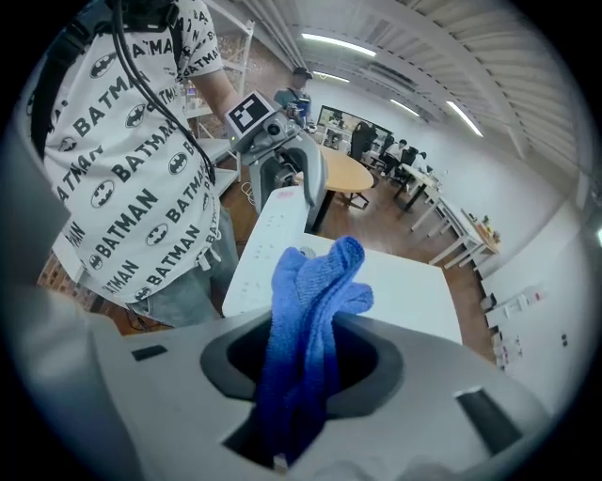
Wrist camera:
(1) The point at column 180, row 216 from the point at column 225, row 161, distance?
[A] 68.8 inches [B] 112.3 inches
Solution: B
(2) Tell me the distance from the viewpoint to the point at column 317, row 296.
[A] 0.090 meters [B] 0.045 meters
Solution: A
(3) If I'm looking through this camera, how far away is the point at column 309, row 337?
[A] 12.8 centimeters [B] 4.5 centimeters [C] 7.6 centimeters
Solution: C
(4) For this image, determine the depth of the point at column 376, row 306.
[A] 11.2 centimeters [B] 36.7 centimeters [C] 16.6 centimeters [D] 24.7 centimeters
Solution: B
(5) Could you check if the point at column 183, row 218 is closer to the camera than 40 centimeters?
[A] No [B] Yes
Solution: B
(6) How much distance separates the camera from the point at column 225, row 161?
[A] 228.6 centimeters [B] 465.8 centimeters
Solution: A
